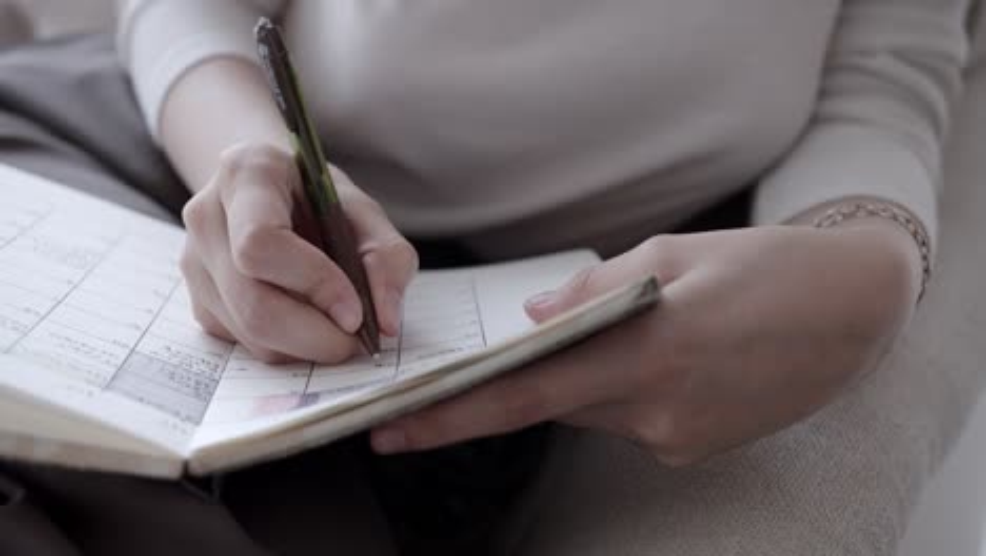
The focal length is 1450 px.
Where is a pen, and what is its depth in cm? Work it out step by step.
Location: (317, 173)
Edges: (262, 17), (376, 354)
Size in the image = √((376 - 262)² + (354 - 17)²) = 356 px
True size ≈ 13.0 cm
Distance from the camera = focal length × true size / size in the image = 1450 × 13.0 / 356 = 52.9 cm
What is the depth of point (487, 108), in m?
0.671
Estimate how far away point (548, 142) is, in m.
0.679
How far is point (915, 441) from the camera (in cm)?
61.3
